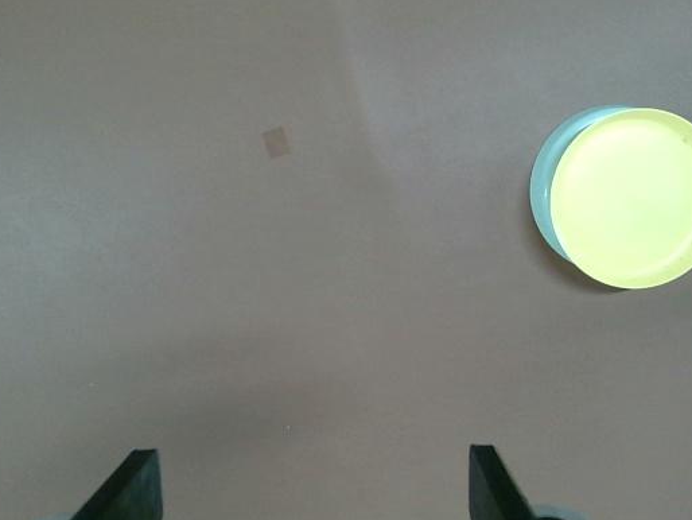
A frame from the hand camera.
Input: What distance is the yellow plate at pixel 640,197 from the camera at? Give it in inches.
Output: 21in.
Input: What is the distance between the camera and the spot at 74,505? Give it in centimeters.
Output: 60cm.
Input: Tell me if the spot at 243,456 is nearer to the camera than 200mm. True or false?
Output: False.
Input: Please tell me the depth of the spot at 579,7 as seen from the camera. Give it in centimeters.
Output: 55cm.
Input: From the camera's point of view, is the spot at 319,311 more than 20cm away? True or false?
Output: True.
